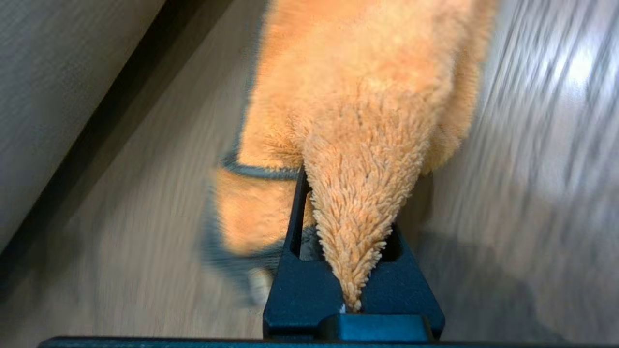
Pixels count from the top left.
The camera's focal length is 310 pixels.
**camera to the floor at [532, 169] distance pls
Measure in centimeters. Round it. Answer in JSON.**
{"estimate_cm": 11}

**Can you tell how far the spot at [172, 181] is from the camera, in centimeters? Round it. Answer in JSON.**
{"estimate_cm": 19}

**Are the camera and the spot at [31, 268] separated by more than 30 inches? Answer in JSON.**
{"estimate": false}

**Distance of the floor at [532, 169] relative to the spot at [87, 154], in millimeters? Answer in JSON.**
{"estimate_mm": 267}

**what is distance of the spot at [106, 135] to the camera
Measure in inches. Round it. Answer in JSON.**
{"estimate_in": 8}

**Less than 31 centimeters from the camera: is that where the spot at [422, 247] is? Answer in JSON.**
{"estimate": true}

